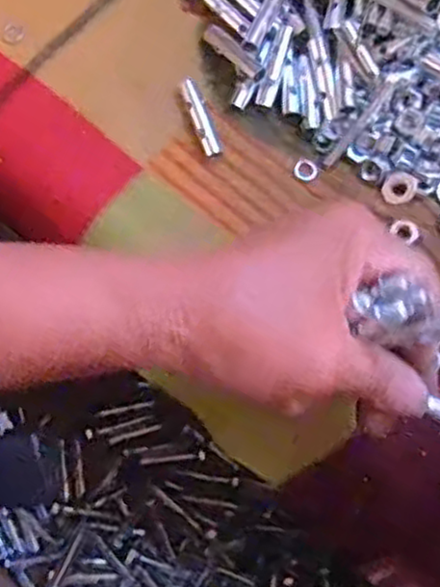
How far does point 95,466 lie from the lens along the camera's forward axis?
58.8cm

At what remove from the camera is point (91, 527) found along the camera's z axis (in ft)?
1.84

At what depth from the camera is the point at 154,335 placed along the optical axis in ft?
0.84

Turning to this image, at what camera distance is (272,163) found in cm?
39.0

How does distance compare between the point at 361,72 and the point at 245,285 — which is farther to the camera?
the point at 361,72

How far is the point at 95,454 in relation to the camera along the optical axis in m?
0.59

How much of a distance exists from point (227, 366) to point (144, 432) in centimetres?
35.5

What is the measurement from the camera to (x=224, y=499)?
59.2 centimetres

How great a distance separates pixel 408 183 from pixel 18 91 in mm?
209

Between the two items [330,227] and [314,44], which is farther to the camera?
[314,44]

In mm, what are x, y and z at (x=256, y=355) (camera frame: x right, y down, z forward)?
(12, 22, 259)

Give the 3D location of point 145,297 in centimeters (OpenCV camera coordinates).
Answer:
(-2.7, 0.2, 25.4)

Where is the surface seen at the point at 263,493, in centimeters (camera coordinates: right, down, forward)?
(3.3, 16.2, 59.3)

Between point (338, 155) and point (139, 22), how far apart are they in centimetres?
13.3

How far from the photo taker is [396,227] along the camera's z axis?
0.37m

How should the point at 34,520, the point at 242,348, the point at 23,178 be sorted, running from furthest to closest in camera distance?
the point at 34,520
the point at 23,178
the point at 242,348

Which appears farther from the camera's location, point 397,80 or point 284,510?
point 284,510

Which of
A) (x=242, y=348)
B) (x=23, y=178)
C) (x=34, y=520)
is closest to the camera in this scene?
(x=242, y=348)

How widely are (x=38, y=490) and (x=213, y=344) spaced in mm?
382

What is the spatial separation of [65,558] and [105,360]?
35.5cm

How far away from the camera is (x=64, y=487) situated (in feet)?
1.89

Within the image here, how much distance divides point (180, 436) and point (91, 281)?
1.207 feet

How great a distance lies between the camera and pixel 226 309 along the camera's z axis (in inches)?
10.12
